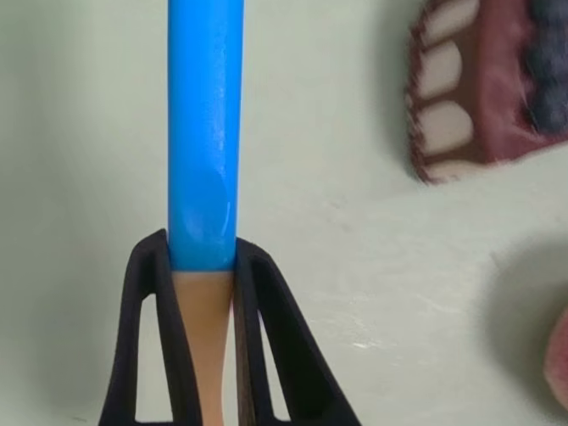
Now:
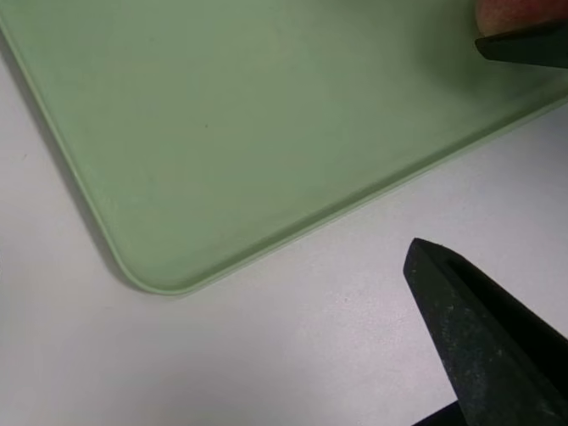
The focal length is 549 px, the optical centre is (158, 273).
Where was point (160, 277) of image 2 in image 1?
out of view
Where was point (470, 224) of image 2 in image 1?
out of view
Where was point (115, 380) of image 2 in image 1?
out of view
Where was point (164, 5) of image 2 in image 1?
[55, 221]
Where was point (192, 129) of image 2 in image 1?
[54, 417]
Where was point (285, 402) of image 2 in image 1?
out of view
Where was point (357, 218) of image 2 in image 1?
out of view
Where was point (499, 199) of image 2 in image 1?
out of view
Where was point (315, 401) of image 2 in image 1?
out of view
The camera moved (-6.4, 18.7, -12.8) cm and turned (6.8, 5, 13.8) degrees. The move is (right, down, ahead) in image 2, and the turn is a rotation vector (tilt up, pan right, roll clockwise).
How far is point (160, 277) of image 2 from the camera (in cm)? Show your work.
Match in image 1: out of view, so can't triangulate
Estimated depth ≈ 33.7 cm
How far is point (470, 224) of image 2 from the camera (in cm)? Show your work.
Match in image 1: out of view, so can't triangulate
Estimated depth ≈ 35.7 cm
